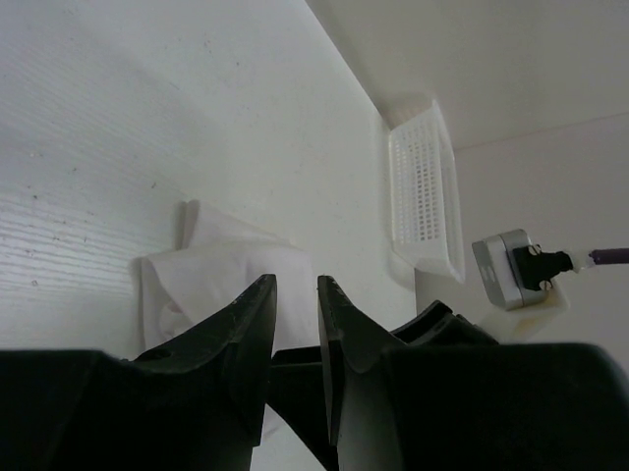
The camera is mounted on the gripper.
The point at <577, 213> — depth?
31.1 inches.
Need depth of the point at <408, 226> from the camera.
28.7 inches.
Say which is nearer to the lens: the point at <383, 240> or the point at <325, 67>.
The point at <325, 67>.
What depth would a depth sensor at the camera report for the point at <150, 49>?
11.0 inches.
does the point at <545, 233> exceed 71 inches in distance from the camera
(Y/N)
N.
What is the distance between the camera and the point at <541, 83>?
28.0 inches.
